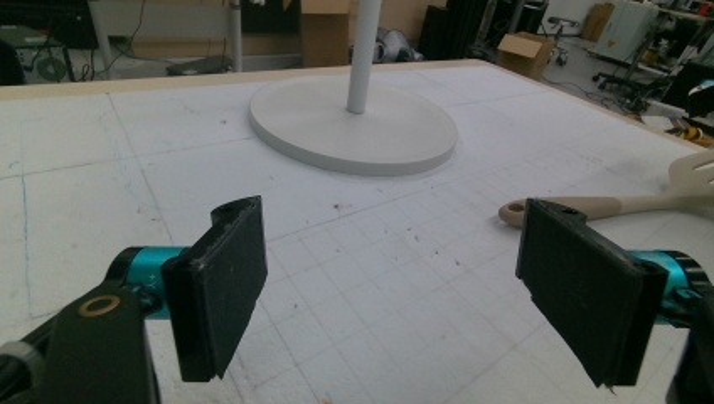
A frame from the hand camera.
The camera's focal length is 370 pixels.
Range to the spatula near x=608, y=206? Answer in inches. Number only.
11.5

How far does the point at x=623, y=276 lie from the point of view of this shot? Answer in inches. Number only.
2.6

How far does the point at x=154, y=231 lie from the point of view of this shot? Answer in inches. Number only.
8.4

